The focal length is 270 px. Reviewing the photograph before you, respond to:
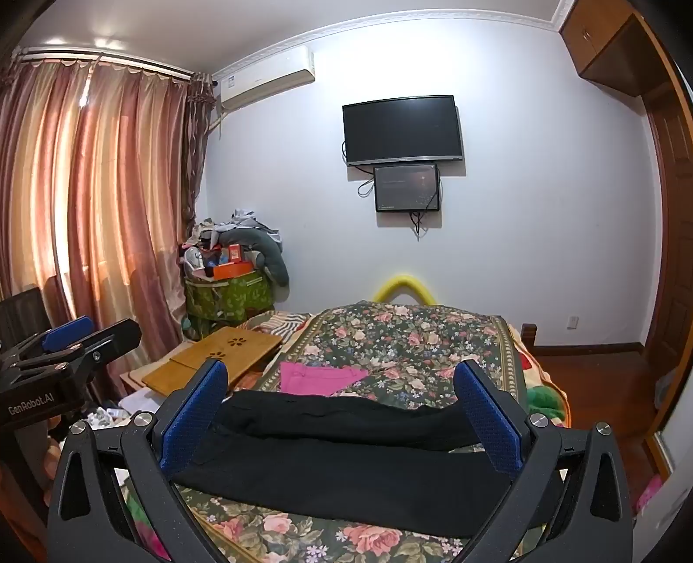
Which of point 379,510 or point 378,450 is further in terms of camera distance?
point 378,450

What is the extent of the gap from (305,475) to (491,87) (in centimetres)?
203.6

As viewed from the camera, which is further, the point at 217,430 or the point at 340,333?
the point at 340,333

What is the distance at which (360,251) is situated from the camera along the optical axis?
178.2 cm

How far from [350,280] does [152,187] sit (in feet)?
5.414

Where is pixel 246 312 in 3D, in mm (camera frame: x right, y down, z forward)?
(-676, 206, 1744)

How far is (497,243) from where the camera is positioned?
1474 mm

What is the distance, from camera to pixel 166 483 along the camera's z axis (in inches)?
1.58

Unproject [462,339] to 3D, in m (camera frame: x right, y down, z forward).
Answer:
(0.365, 0.179, 0.782)

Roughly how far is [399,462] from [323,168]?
1747 millimetres

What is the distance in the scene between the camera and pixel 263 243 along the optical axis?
182.3cm

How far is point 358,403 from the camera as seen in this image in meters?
0.526

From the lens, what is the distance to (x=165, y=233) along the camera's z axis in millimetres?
1684

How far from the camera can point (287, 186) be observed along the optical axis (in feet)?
6.047

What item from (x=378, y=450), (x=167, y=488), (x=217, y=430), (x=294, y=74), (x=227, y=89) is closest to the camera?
(x=167, y=488)

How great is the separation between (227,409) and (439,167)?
5.288ft

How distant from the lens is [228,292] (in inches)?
65.31

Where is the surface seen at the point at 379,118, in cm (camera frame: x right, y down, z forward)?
(20.9, -101.7, 145.5)

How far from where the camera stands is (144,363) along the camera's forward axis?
1.342m

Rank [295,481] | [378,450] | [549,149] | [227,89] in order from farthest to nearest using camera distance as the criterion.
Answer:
[227,89], [549,149], [378,450], [295,481]

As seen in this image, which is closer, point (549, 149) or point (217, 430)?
point (217, 430)

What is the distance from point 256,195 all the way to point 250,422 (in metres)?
1.814

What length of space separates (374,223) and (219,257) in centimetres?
111.8
